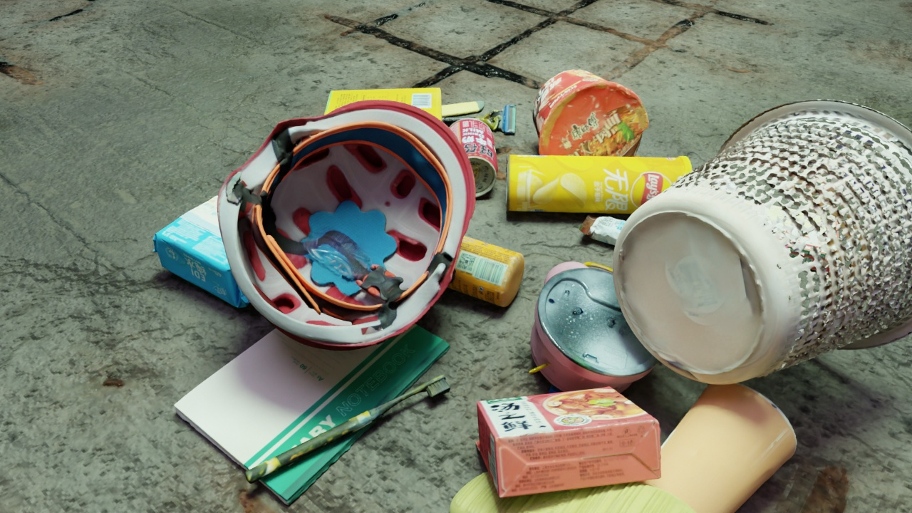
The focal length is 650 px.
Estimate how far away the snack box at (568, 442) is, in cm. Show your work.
Edge pixels: (478, 449), (659, 427)
Real size across the line of sight ≈ 13.8 cm
Size in pixels = √((659 - 478)² + (449 - 427)²) = 182 px
Distance from the camera = focal length × real size / size in pixels = 650 × 13.8 / 182 = 49.3 cm
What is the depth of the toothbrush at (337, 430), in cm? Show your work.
Edge pixels: (246, 476), (447, 381)
Real size across the line of sight ≈ 18.7 cm
Size in pixels = √((447 - 246)² + (476 - 381)²) = 222 px
Distance from the camera = focal length × real size / size in pixels = 650 × 18.7 / 222 = 54.8 cm
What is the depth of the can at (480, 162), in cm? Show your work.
Edge pixels: (461, 118), (488, 192)
Real size across the line of sight ≈ 10.0 cm
Size in pixels = √((488 - 461)² + (192 - 118)²) = 79 px
Distance from the camera = focal length × real size / size in pixels = 650 × 10.0 / 79 = 82.3 cm
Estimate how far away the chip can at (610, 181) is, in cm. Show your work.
Edge pixels: (507, 169), (691, 170)
Real size across the line of sight ≈ 22.1 cm
Size in pixels = √((691 - 507)² + (170 - 169)²) = 184 px
Distance from the camera = focal length × real size / size in pixels = 650 × 22.1 / 184 = 78.1 cm
